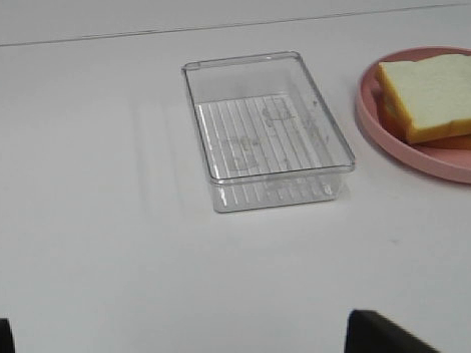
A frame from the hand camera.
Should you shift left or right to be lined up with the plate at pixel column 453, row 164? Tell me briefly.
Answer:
Right, as far as I can tell.
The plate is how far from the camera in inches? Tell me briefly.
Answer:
Close to 18.5 in.
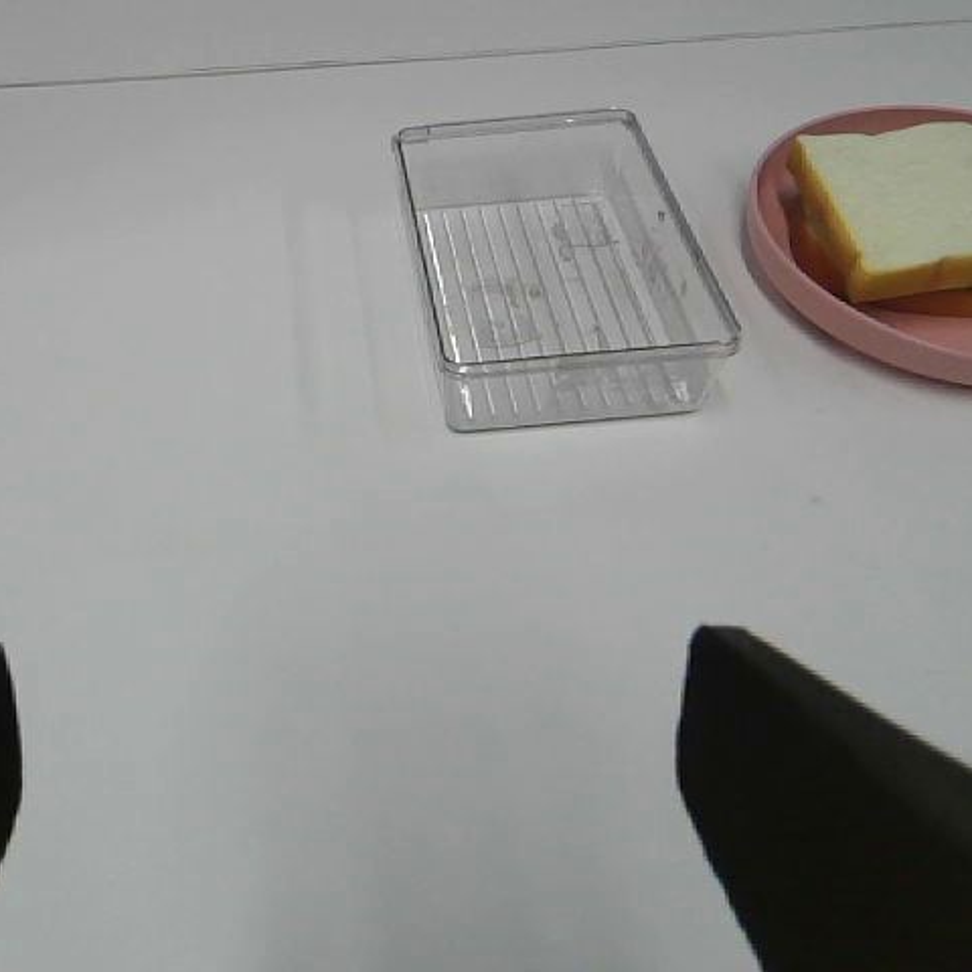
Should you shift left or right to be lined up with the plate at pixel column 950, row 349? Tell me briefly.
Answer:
Right, as far as I can tell.
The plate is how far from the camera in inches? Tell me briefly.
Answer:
Close to 18.2 in.
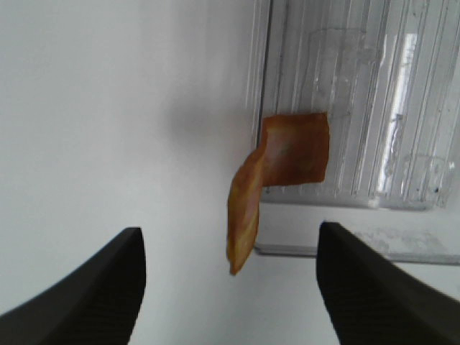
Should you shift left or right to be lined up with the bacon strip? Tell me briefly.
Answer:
Right, as far as I can tell.
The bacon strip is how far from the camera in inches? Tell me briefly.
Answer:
Close to 8.4 in.
